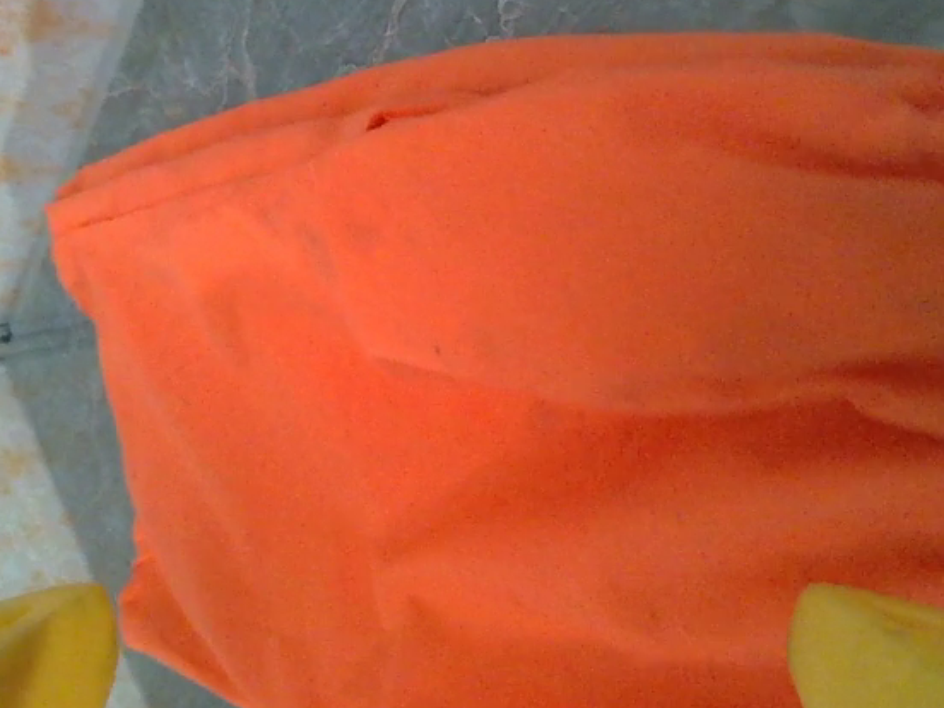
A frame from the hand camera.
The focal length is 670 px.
<question>Along the approach vector, what's the offset from the TCP to the heaped bright orange cloth shorts located at (625, 252)? Roughly is fine.</question>
<answer>Still 7 centimeters.</answer>
<question>In the image from the wrist camera, what shift lines the gripper up on the heaped bright orange cloth shorts located at (625, 252)? Roughly is fine.</question>
<answer>Needs 4 centimeters right and 3 centimeters up to point at the heaped bright orange cloth shorts located at (625, 252).</answer>
